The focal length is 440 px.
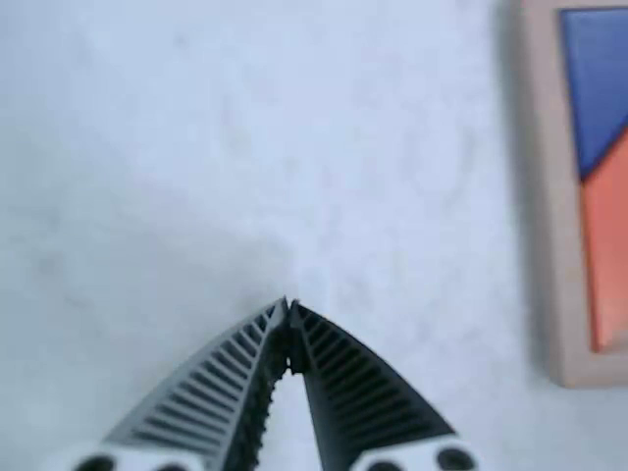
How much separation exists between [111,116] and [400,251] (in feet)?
0.323

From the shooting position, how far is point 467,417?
0.469ft

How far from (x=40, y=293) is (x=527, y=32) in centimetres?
16.8

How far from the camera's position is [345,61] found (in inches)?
5.40

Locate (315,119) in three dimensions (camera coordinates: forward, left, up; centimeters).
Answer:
(13.8, -0.1, 3.6)

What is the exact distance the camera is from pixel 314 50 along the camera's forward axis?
0.137 metres

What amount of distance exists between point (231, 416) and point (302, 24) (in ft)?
0.369

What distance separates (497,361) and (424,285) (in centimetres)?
3.4

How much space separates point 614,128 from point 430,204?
59 millimetres

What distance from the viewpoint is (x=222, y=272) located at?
13.9 centimetres

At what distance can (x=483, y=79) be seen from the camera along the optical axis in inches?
5.46

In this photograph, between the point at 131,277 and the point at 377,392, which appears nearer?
the point at 377,392

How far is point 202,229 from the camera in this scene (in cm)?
13.8

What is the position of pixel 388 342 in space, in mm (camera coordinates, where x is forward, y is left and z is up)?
(141, -24, -34)

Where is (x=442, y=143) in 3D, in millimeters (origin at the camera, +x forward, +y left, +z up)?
(139, -40, 29)

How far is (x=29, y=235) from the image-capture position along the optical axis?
136mm

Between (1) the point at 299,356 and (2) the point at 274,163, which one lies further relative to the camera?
(2) the point at 274,163

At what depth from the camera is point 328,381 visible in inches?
3.85

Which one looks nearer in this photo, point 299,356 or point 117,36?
point 299,356

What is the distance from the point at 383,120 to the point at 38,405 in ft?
0.458

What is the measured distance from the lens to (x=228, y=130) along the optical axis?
0.137 meters
